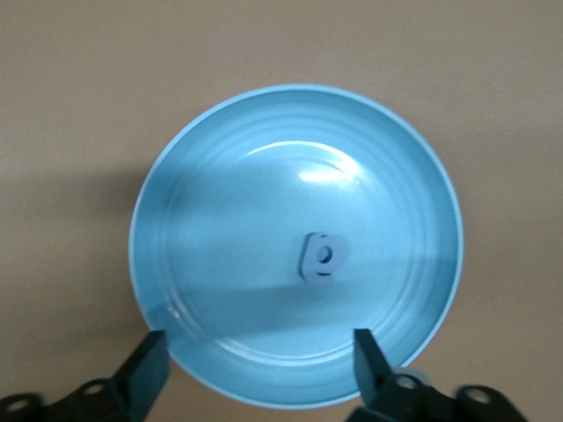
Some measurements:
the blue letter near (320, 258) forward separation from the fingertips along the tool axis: 0.06 meters
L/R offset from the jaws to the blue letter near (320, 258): right by 0.04 meters
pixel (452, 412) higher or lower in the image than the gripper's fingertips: lower
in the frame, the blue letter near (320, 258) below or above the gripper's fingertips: above
